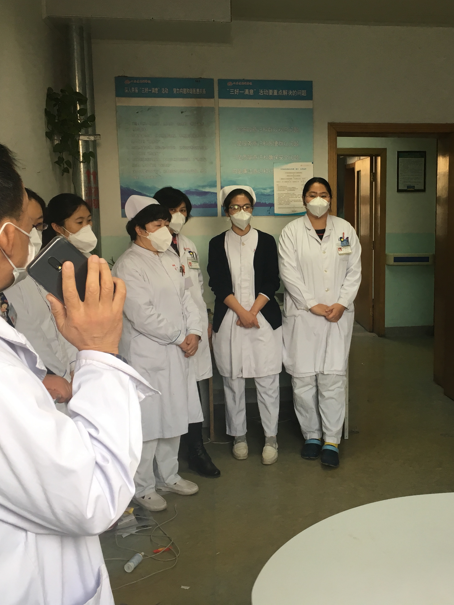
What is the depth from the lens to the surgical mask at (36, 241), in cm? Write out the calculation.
Edges: (34, 227), (34, 256)
True span across the view ≈ 11.6 cm
Span in the image = 256 - 227 = 29 px
Focal length ≈ 700 px
Depth = focal length × true span / span in the image = 700 × 11.6 / 29 = 280.0 cm
